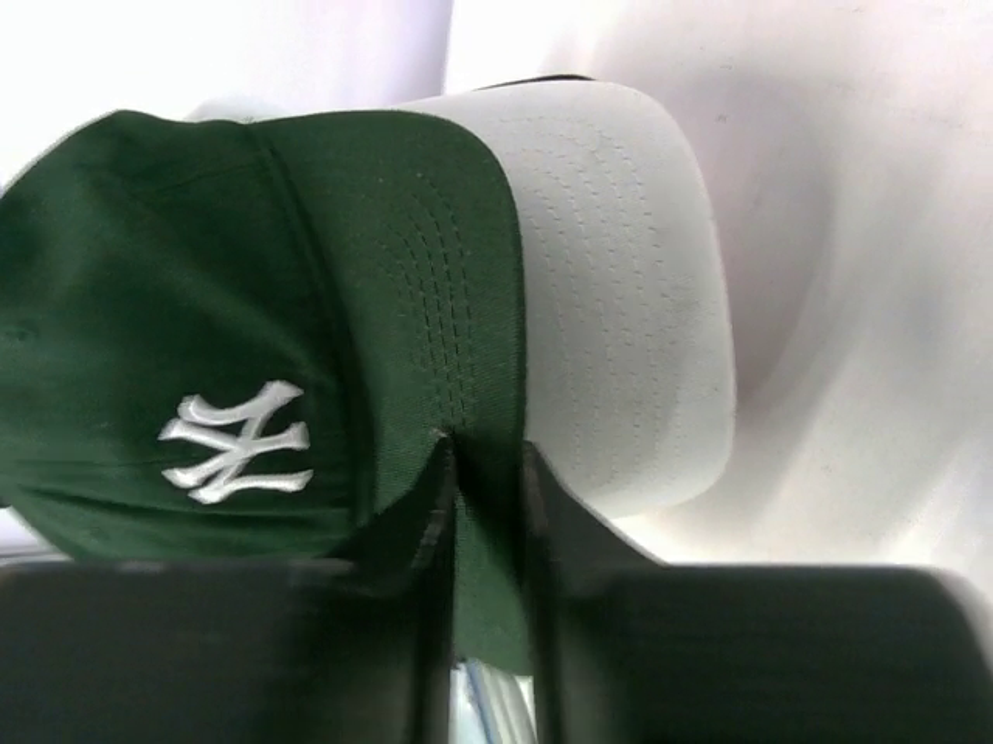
How far is the white logo at <233, 440> from where the fingertips are? Roughly is fine.
Answer: 3 inches in a straight line.
